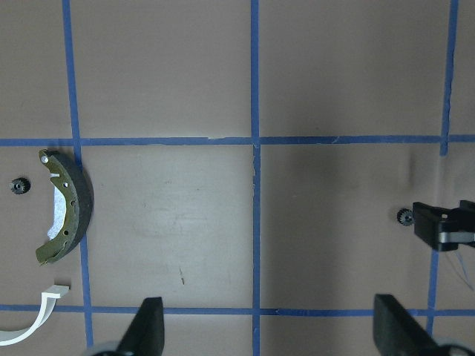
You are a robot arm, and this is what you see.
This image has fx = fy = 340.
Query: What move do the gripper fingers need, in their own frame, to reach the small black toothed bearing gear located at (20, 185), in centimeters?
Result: It needs 30.6 centimetres left, 1.7 centimetres up and 30.2 centimetres forward.
